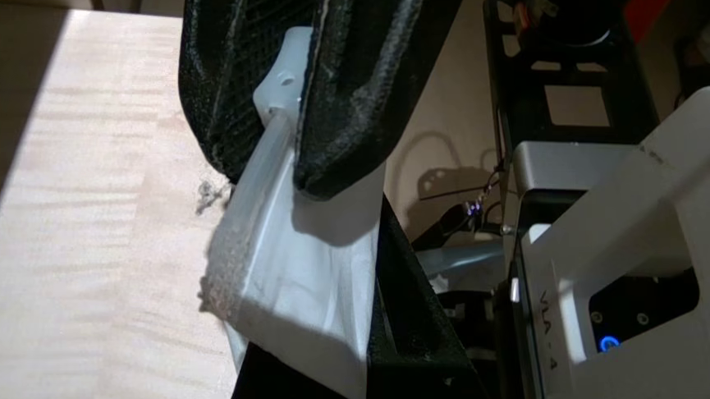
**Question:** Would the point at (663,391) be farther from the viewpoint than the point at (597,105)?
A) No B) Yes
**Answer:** A

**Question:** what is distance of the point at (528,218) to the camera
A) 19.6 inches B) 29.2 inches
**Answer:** A

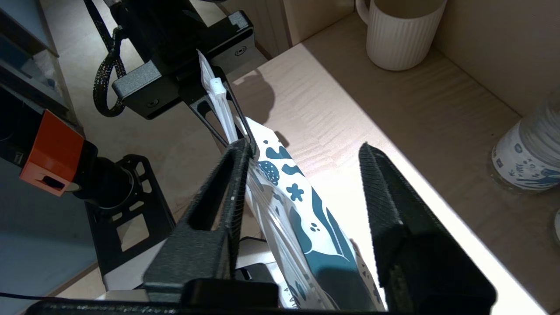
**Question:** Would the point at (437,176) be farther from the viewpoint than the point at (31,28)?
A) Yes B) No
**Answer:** B

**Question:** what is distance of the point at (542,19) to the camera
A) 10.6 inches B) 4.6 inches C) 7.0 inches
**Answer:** A

